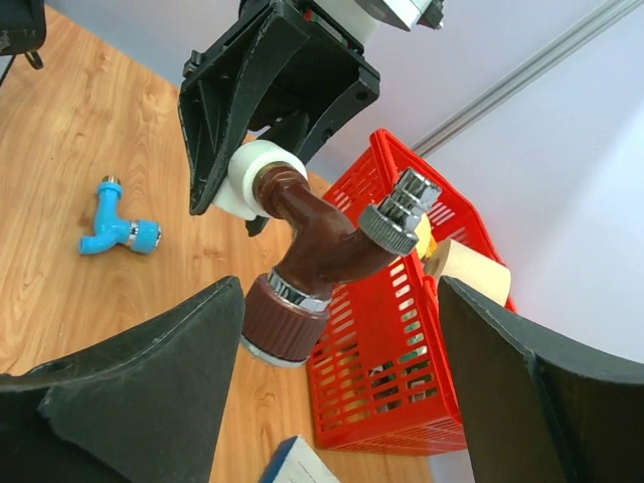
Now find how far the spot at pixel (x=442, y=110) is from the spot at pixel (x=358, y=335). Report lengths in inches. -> 23.7 inches
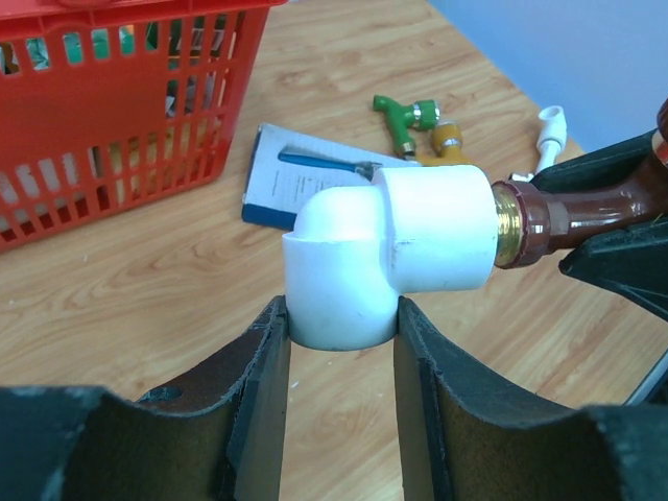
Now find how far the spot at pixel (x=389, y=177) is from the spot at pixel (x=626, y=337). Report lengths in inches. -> 20.4 inches
